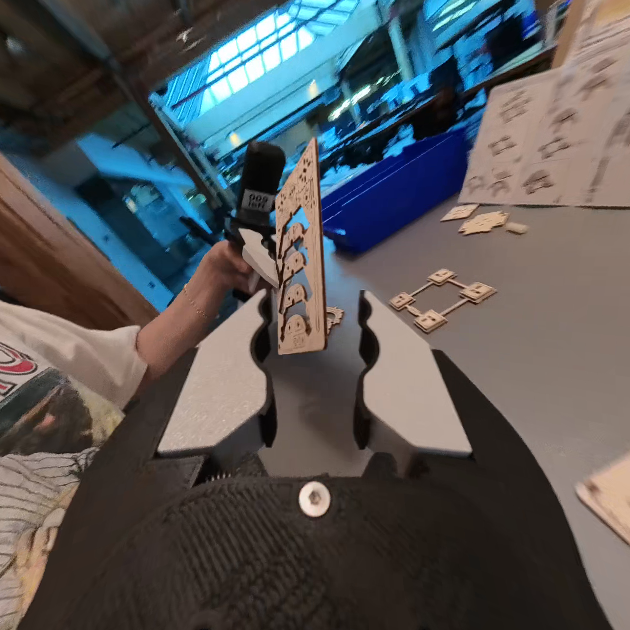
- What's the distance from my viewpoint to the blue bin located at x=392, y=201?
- approx. 50.0cm
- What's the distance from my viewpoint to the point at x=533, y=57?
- approx. 144.2cm
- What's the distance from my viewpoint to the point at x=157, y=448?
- approx. 6.2cm
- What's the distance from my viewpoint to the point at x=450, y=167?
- approx. 50.7cm
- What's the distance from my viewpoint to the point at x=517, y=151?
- approx. 38.3cm
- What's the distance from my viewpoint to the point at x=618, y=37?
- approx. 27.6cm
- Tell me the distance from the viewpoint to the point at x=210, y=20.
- approx. 390.1cm
